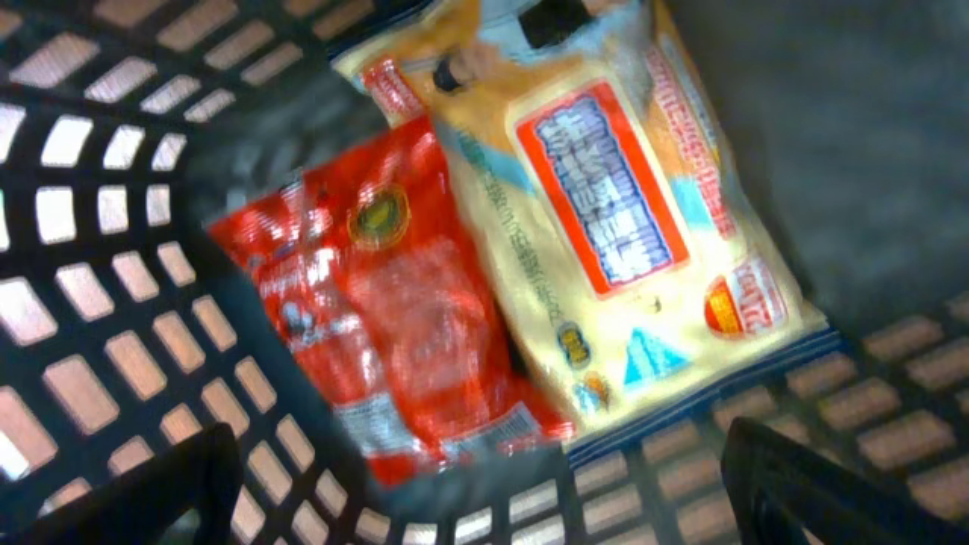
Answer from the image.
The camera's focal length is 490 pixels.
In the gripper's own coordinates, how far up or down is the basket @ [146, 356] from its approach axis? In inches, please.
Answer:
down 1.7
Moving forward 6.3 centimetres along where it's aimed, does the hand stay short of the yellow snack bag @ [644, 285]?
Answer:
yep
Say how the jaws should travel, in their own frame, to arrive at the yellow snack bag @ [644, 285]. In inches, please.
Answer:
right 2.7, down 1.0, forward 4.6
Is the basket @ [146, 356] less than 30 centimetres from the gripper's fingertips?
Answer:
yep
